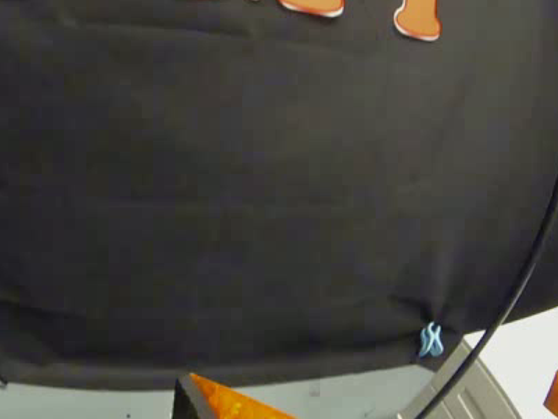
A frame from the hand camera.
What is the distance between the camera and the spot at pixel (x=315, y=306)? Measure in inches.
About 44.4 inches.
Tell me how far into the scene the spot at pixel (x=309, y=77) sits, measured from the camera. Measure in inches.
About 32.4 inches.
is the spot at pixel (x=149, y=389) more distant from the lens than the spot at pixel (x=198, y=209)
Return a boolean.
True
